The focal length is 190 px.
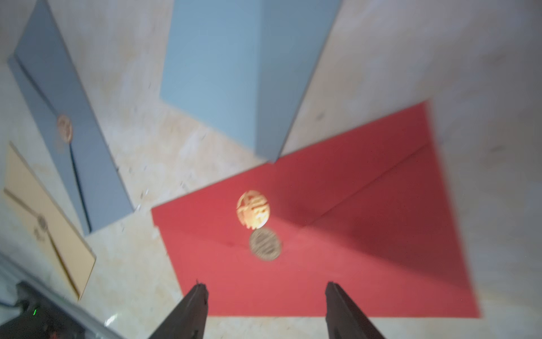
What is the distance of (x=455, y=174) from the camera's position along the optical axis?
0.092 metres

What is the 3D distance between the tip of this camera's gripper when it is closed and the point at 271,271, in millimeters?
51

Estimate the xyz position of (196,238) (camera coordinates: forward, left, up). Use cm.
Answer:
(16.8, 6.3, -4.8)

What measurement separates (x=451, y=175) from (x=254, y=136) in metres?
0.108

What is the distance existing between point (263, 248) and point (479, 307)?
0.123 meters

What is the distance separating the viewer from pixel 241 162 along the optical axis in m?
0.136

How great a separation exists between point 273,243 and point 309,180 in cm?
5.2

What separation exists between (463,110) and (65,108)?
1.076ft

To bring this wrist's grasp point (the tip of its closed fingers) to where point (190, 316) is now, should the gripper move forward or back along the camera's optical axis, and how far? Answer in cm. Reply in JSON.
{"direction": "back", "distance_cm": 2.2}

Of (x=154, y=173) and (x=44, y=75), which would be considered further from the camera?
(x=44, y=75)

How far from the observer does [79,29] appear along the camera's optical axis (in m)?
0.172

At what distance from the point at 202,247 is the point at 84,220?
18.1cm

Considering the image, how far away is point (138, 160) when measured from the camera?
17.6cm

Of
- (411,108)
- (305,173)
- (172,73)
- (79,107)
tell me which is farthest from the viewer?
(79,107)

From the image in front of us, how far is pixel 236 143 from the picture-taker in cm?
13.4

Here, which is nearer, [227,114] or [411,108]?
[411,108]

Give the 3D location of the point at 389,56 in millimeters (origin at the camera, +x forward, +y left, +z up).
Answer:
(93, -60, 56)

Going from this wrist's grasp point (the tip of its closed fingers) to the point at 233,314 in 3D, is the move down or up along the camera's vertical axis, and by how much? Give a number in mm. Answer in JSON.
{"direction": "down", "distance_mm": 60}

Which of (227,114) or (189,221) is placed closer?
(227,114)

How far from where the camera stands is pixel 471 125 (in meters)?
0.087

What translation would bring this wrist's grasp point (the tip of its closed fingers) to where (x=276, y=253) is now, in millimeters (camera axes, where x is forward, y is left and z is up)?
(44, -6, 0)

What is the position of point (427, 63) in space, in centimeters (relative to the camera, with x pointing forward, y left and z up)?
(8.8, -7.4, 5.1)

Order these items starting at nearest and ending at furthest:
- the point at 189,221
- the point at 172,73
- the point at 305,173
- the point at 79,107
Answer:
1. the point at 305,173
2. the point at 172,73
3. the point at 189,221
4. the point at 79,107

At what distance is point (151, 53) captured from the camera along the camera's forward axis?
0.484ft

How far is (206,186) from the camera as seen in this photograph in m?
0.152

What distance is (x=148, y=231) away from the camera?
0.629 ft

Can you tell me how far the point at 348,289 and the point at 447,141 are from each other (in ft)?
0.316
